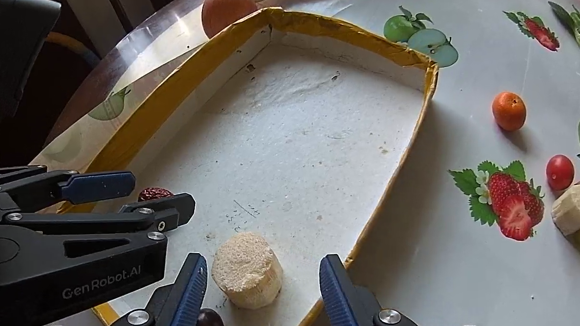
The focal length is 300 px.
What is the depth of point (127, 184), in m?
0.193
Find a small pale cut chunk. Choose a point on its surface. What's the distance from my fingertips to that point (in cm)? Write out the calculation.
Where the fingertips would meet: at (263, 266), depth ≈ 12.9 cm
Small pale cut chunk: at (246, 271), depth ≈ 15.5 cm
Ahead = object depth − fingertip depth = 15.5 − 12.9 = 2.6 cm
Right of the fingertips ≈ -0.9 cm
Down from the fingertips ≈ 1.0 cm
Straight-line distance = √(ahead² + right² + down²) = √(2.6² + (-0.9)² + 1.0²) = 2.9 cm
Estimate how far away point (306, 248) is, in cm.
18.4
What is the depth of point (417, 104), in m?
0.224
